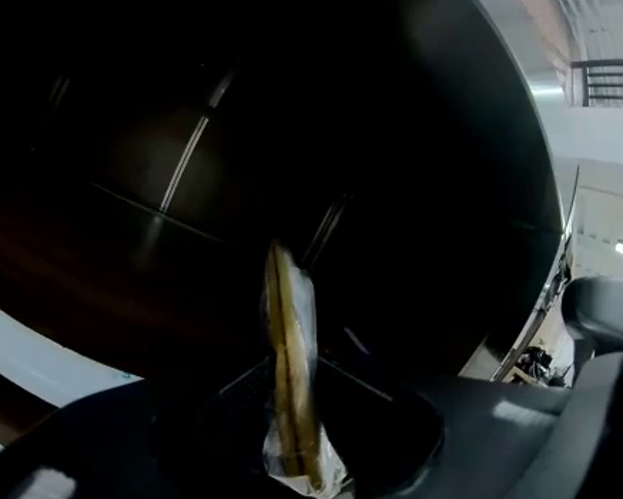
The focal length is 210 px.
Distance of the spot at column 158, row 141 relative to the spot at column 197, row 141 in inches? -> Roughly 3.2 in.
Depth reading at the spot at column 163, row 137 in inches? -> Roughly 13.5 in.
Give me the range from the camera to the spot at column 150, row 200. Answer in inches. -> Roughly 14.5 in.
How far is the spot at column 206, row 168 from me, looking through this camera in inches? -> Roughly 15.6 in.
